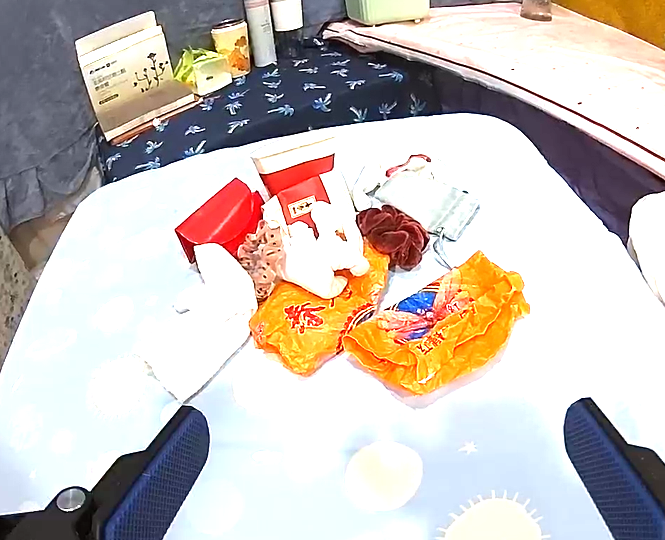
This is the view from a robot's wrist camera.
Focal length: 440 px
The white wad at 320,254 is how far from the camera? 342 millimetres
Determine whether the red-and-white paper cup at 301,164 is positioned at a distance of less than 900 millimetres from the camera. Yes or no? yes
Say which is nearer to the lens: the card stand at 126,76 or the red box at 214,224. the red box
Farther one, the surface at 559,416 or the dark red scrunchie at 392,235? the dark red scrunchie at 392,235
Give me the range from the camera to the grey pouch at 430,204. 433 millimetres
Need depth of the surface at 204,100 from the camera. 859 millimetres
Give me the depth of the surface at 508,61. 661 millimetres
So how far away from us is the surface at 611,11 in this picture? 930 millimetres
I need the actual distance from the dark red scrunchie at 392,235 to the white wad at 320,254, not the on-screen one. 66 millimetres
